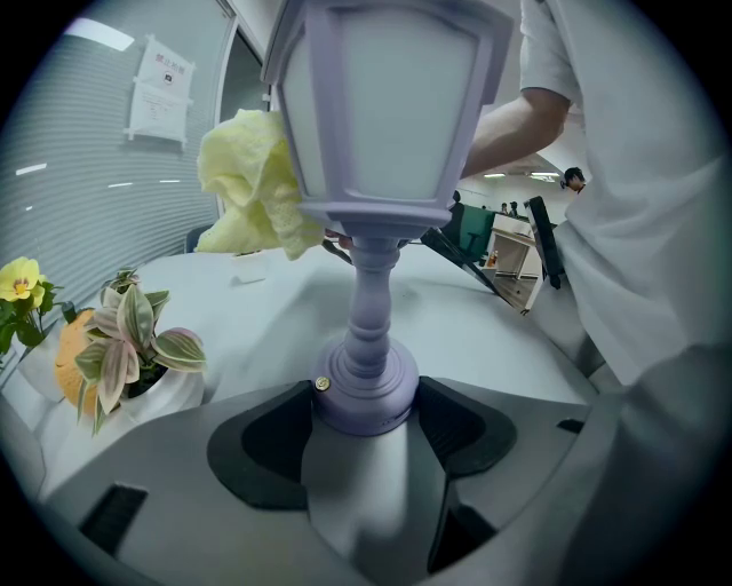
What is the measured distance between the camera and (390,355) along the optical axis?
0.102 m

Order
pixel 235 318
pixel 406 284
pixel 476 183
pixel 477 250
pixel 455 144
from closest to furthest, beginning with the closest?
1. pixel 455 144
2. pixel 235 318
3. pixel 406 284
4. pixel 477 250
5. pixel 476 183

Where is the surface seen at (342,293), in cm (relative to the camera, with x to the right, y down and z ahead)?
(-3.1, -0.1, 22.8)

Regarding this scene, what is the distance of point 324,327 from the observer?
0.544ft

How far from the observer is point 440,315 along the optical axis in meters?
0.192

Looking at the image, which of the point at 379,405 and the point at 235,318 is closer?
the point at 379,405

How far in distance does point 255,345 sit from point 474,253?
2505 mm

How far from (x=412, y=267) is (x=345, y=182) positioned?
12.18 inches

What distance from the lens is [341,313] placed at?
7.47 inches

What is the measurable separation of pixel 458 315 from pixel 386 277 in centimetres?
16.9

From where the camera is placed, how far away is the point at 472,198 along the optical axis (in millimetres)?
2961

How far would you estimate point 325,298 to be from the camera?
21.5 cm

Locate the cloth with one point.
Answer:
[252, 189]

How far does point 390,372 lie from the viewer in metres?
0.092

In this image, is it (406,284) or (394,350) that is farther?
(406,284)

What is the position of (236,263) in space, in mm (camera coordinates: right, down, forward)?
(-194, -46, 219)

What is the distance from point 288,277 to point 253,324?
0.396 ft

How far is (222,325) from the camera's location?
0.509 ft
